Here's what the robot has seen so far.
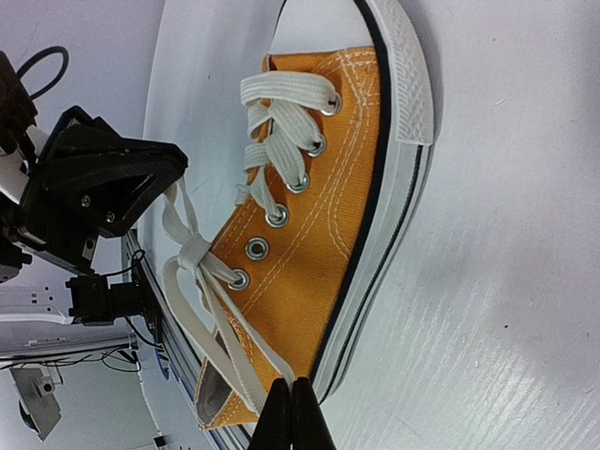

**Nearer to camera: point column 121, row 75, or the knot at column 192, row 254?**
the knot at column 192, row 254

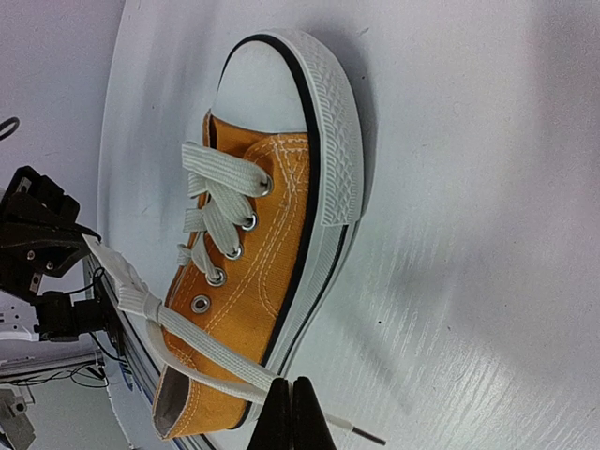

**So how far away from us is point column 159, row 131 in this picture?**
0.316 metres

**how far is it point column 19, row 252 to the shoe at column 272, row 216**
0.198 metres

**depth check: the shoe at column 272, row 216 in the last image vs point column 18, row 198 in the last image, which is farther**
point column 18, row 198 in the last image

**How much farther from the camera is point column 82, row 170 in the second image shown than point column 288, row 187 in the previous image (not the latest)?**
0.458 metres

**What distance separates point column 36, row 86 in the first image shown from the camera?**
0.441 metres

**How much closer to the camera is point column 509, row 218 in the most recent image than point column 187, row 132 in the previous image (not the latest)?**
0.265 metres

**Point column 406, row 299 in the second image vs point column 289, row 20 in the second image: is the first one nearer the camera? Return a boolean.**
true

